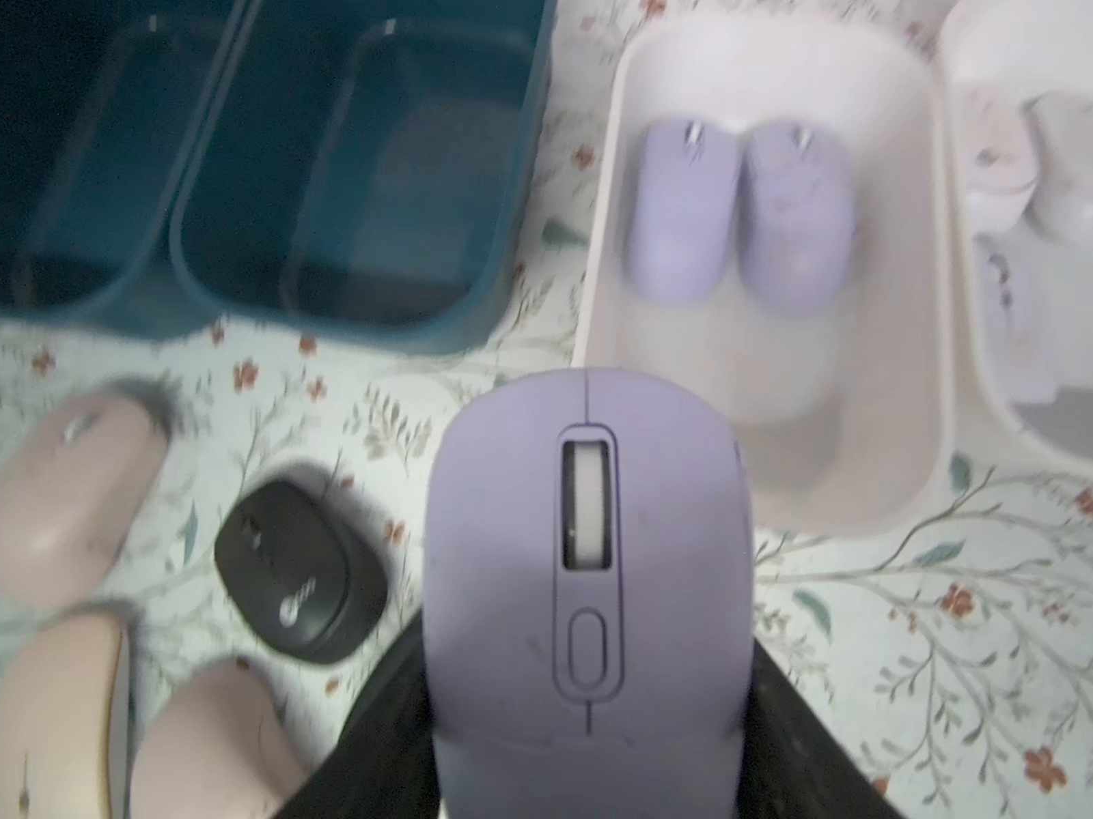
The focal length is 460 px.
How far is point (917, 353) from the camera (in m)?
0.219
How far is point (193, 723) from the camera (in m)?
0.212
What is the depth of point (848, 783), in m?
0.052
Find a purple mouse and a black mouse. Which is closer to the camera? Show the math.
Purple mouse: at (796, 211), depth ≈ 25.8 cm
Black mouse: at (305, 581), depth ≈ 22.2 cm
Comparison: 22.2 < 25.8
Answer: black mouse
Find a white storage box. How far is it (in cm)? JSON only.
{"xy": [833, 388], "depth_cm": 26.6}
